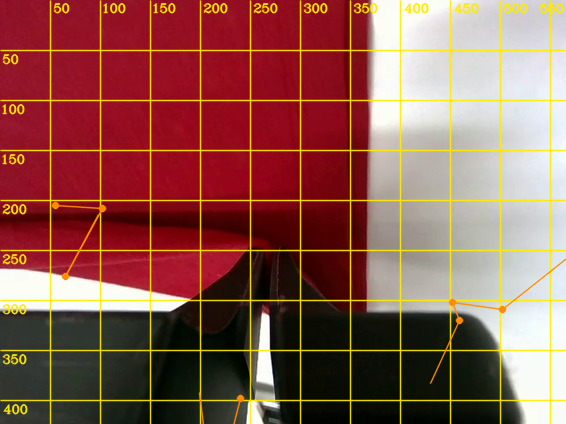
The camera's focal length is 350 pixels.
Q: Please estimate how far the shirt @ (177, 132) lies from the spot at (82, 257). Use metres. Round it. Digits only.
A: 0.12
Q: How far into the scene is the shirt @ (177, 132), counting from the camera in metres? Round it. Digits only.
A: 0.16
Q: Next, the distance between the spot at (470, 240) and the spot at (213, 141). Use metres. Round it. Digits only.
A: 0.13
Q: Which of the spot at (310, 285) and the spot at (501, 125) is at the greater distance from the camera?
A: spot at (501, 125)
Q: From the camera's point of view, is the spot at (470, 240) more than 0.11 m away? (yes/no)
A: yes
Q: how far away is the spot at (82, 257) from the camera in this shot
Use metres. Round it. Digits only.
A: 0.22
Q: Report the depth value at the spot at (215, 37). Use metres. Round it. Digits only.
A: 0.13
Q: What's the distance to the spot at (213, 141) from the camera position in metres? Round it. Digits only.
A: 0.16
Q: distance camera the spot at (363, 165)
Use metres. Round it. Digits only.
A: 0.15
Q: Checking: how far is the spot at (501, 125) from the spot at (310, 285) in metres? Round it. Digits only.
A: 0.09
